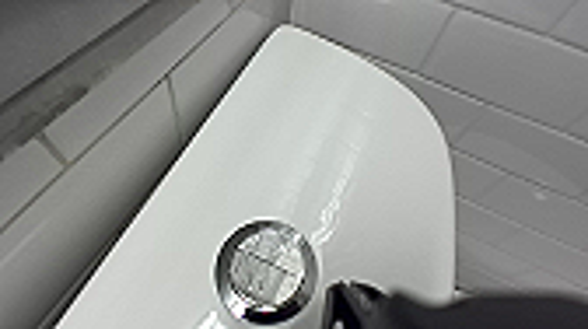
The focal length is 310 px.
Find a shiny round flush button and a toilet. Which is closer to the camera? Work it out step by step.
Shiny round flush button: at (267, 264), depth ~ 19.5 cm
Toilet: at (299, 204), depth ~ 22.3 cm
Compare the depths: 19.5 < 22.3
Closer: shiny round flush button
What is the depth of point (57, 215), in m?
0.171
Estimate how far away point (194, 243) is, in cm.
20.1
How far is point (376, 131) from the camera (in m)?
0.266
